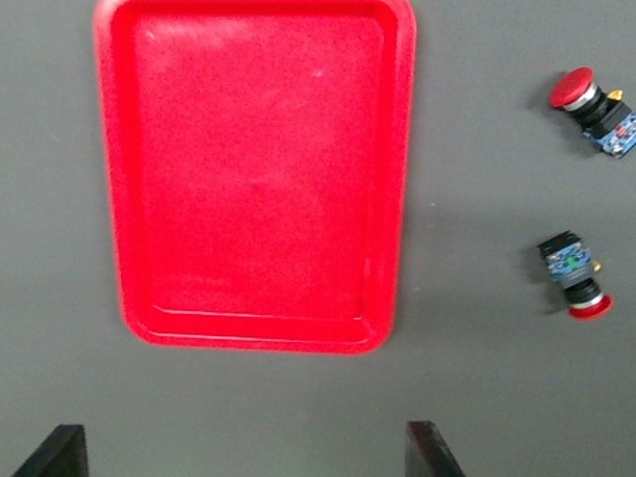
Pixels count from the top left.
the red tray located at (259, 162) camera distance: 50 cm
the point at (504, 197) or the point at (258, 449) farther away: the point at (258, 449)
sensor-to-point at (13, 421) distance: 60 cm
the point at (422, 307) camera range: 55 cm
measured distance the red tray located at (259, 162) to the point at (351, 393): 26 cm
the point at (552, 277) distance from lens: 52 cm
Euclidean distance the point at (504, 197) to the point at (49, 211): 44 cm
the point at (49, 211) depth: 52 cm
